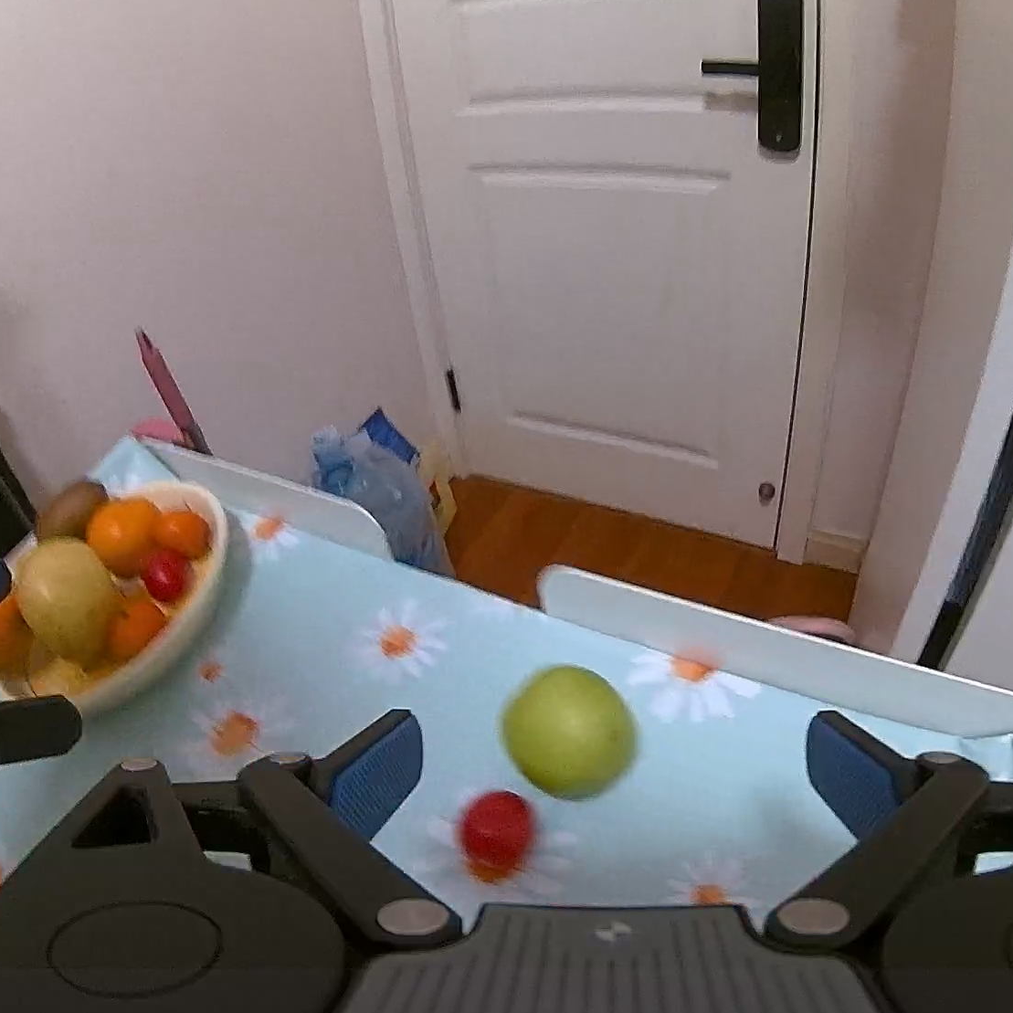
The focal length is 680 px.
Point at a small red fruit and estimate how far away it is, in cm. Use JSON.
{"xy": [497, 824], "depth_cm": 24.7}
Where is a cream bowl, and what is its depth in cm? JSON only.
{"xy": [214, 564], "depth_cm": 34.7}
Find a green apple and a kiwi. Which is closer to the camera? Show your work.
Green apple: at (570, 733), depth ≈ 25.3 cm
Kiwi: at (72, 509), depth ≈ 35.6 cm
Compare the depths: 25.3 < 35.6
Answer: green apple
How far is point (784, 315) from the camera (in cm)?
106.8
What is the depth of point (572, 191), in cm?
106.7
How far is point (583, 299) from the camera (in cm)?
121.4
